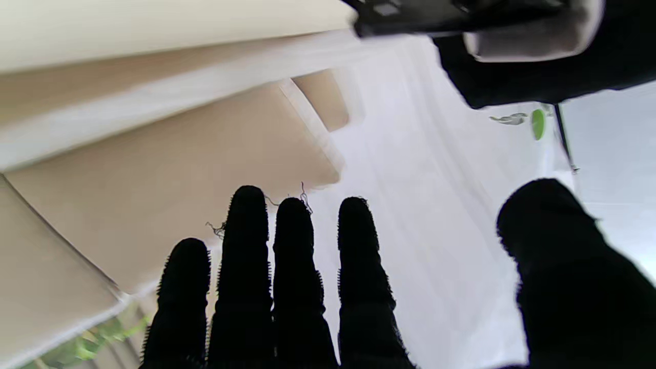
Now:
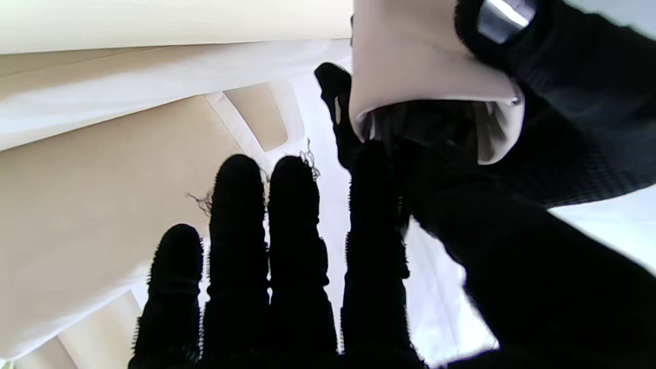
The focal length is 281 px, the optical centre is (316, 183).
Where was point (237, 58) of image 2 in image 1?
[302, 48]
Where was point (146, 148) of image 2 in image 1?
[231, 129]
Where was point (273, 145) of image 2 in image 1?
[337, 126]
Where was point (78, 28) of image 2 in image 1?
[182, 27]
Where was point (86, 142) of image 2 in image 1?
[186, 124]
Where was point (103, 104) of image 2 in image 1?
[197, 93]
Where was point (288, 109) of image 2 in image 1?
[349, 93]
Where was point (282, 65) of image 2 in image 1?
[343, 51]
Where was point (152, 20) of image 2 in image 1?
[237, 15]
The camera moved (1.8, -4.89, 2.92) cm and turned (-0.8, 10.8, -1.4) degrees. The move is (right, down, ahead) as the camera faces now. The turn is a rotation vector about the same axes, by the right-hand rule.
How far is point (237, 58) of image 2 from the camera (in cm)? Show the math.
Match in image 1: (302, 48)
Lens distortion: small
With the camera's turn undone = (302, 48) rotated by (0.8, -10.8, 1.4) degrees = (251, 38)
Shift in y = 38 - 58 = -20 px
Pixels from centre = 38 - 183 = -145 px
Depth = (focal length * move down - pixels from centre * move ahead) / shift = (281 * (-4.89) - (-145) * 2.92) / (-20) = (-1374.09 - (-423.4)) / (-20) = -950.69 / (-20) = 47.5 cm
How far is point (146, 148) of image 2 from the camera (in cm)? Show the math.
Match in image 1: (231, 129)
Lens distortion: small
With the camera's turn undone = (231, 129) rotated by (0.8, -10.8, 1.4) degrees = (170, 117)
Shift in y = 117 - 148 = -31 px
Pixels from centre = 117 - 183 = -66 px
Depth = (focal length * move down - pixels from centre * move ahead) / shift = (281 * (-4.89) - (-66) * 2.92) / (-31) = (-1374.09 - (-192.72)) / (-31) = -1181.37 / (-31) = 38.1 cm
